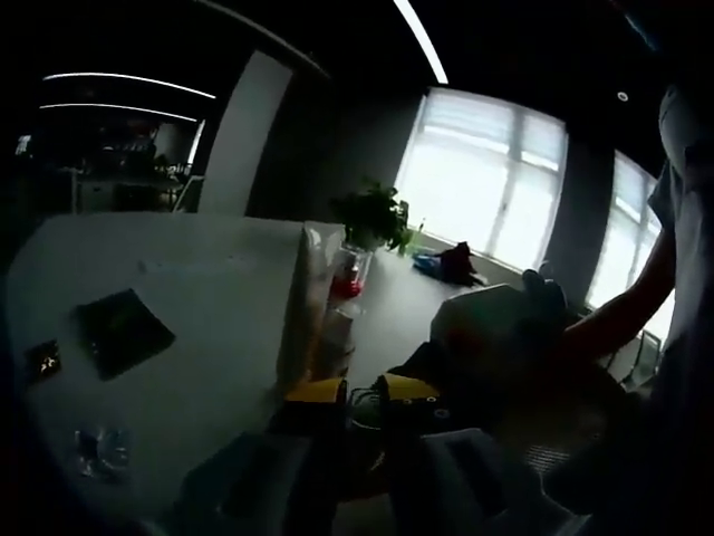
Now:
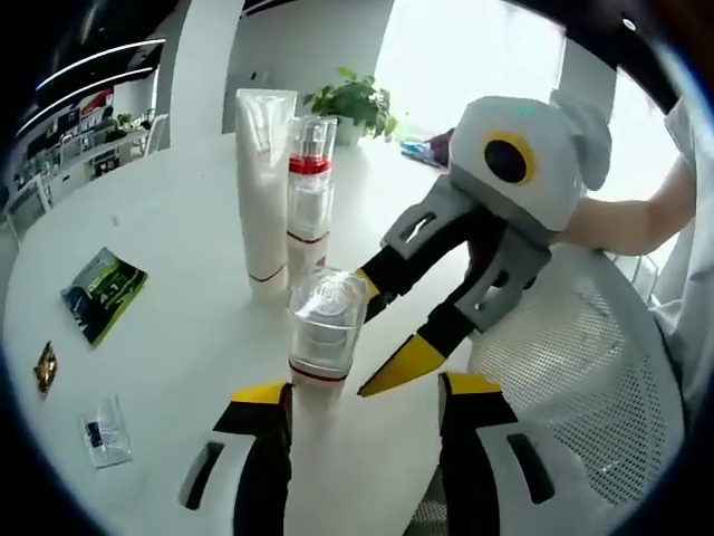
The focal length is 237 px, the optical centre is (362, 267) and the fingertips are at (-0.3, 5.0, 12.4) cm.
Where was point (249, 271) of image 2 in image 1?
[278, 366]
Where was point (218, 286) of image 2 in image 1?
[241, 369]
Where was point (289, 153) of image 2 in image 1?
[332, 277]
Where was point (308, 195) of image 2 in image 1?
[344, 318]
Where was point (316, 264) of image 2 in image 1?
[339, 372]
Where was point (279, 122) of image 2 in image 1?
[330, 253]
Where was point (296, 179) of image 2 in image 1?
[334, 300]
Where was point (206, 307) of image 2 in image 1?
[230, 384]
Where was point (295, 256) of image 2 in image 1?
[321, 361]
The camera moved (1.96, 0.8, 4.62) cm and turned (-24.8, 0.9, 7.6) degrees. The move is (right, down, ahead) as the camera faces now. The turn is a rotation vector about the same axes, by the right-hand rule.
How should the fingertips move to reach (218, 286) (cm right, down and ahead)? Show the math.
Same point in image 1: (241, 369)
Lens distortion: too large to triangulate
Estimated depth ≈ 22.0 cm
Right of the camera ≈ -15.5 cm
Down from the camera ≈ 2.0 cm
Offset = (right, down, depth) − fingertips = (-15.5, 2.0, 22.0) − (-0.3, 5.0, 12.4) = (-15.2, -3.0, 9.6) cm
Would the fingertips close on that exact spot? no
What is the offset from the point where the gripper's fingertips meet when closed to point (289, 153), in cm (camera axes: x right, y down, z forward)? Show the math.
Same point in image 1: (332, 277)
Lens distortion: too large to triangulate
Estimated depth ≈ 16.4 cm
Right of the camera ≈ -5.7 cm
Down from the camera ≈ -9.0 cm
Offset = (right, down, depth) − fingertips = (-5.7, -9.0, 16.4) − (-0.3, 5.0, 12.4) = (-5.4, -14.0, 4.0) cm
Would the fingertips close on that exact spot? no
